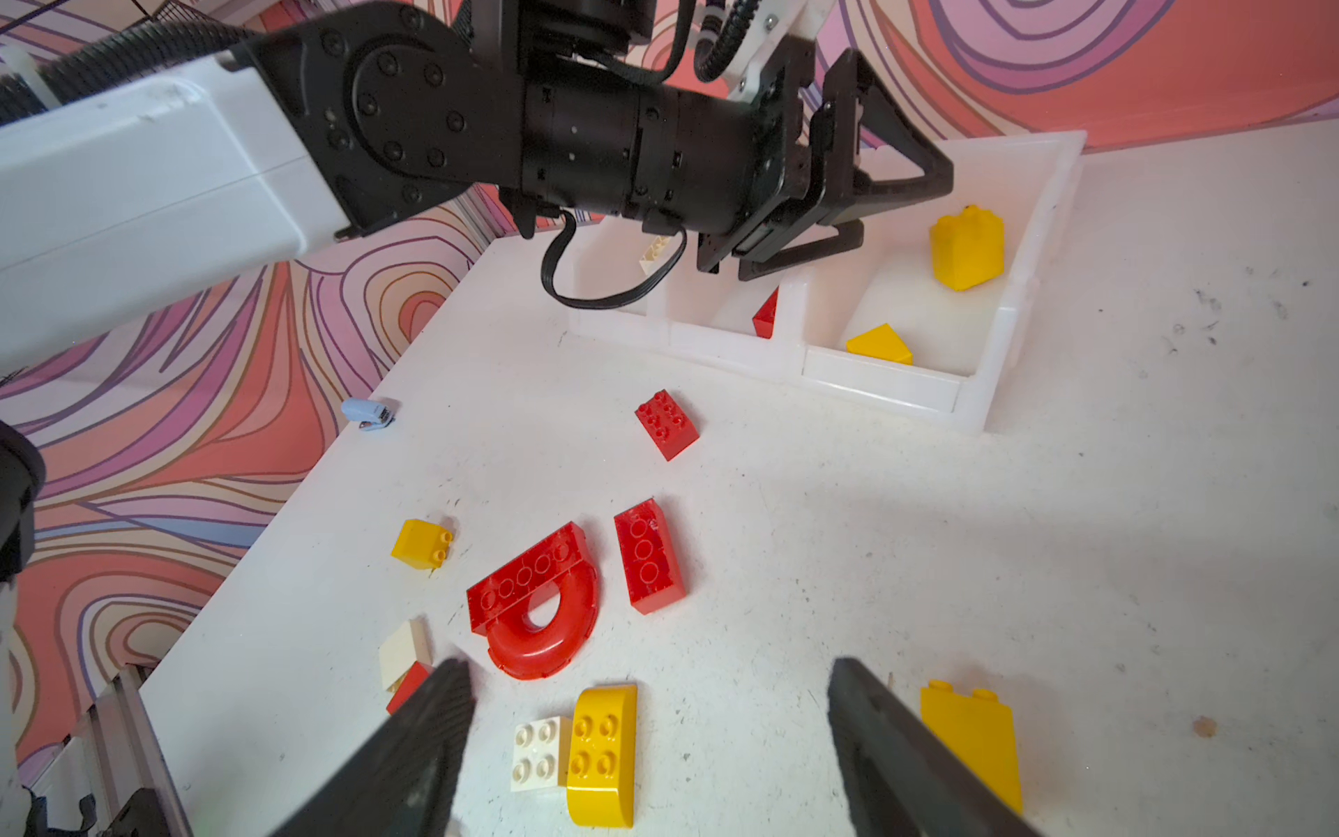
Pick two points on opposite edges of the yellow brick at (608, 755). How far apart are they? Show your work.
Actual span ≈ 3.7 cm
Edge pixels: (568, 754), (634, 756)
Apparent span = sqrt((634 - 568)^2 + (756 - 754)^2) = 66 px
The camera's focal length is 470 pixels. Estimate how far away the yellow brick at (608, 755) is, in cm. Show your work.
Distance from the camera = focal length * actual span / apparent span = 470 * 3.7 / 66 = 26.3 cm
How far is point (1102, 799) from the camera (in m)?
0.189
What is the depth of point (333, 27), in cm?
15.5
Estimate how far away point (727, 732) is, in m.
0.257
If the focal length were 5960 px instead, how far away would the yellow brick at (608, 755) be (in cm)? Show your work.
Distance from the camera = focal length * actual span / apparent span = 5960 * 3.7 / 66 = 334.1 cm
